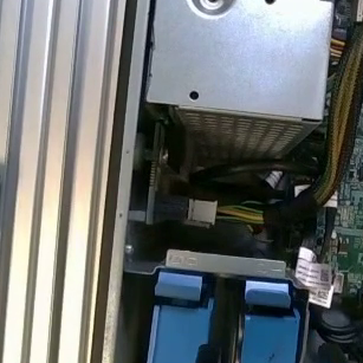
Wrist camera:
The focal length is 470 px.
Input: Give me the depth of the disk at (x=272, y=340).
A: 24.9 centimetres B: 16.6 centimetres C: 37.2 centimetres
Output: B
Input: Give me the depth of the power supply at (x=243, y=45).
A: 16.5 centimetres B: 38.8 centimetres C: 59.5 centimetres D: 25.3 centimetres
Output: A
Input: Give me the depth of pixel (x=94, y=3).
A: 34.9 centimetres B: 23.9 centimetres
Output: A
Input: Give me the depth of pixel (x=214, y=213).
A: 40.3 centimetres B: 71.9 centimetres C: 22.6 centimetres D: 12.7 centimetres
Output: C
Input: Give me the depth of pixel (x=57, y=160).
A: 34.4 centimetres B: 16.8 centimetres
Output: A
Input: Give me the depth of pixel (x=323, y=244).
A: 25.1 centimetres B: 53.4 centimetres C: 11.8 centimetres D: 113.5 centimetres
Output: A
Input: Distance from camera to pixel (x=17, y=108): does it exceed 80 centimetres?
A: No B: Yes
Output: A
